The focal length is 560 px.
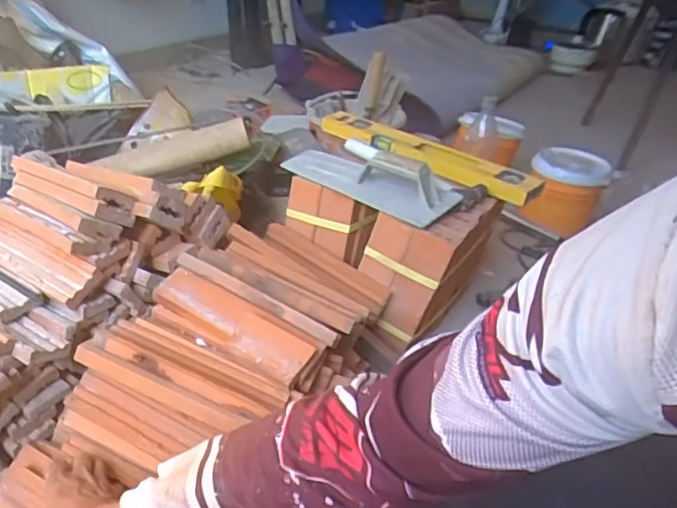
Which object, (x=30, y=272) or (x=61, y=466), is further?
(x=30, y=272)

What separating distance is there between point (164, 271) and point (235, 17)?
1.690m

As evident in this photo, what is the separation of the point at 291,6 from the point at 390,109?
807mm

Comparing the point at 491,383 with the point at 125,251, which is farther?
the point at 125,251

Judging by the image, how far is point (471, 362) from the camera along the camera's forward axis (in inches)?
12.92

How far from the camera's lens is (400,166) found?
2.877ft

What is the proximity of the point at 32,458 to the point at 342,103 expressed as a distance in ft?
3.928

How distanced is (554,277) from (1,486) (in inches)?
23.94

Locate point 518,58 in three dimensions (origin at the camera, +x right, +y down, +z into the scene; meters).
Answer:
(0.689, -0.781, 2.497)

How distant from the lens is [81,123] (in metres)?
1.276

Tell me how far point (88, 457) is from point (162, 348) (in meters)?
0.148

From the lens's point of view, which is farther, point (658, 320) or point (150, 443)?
point (150, 443)

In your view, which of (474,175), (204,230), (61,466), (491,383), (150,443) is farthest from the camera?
(474,175)

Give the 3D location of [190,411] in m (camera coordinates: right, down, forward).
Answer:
(-0.166, 0.177, 0.594)

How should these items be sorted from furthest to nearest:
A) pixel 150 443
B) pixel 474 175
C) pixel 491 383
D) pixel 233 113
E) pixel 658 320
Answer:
1. pixel 233 113
2. pixel 474 175
3. pixel 150 443
4. pixel 491 383
5. pixel 658 320

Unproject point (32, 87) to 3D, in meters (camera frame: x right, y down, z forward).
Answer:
(-0.768, -0.422, 1.295)

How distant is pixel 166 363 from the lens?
608 mm

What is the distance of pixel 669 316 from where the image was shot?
0.243 metres

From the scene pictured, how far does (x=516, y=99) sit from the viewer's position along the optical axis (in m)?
2.346

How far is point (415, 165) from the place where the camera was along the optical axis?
868mm

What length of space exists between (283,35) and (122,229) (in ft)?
5.111

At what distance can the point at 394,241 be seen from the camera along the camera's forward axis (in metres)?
0.883

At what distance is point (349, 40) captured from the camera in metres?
2.428
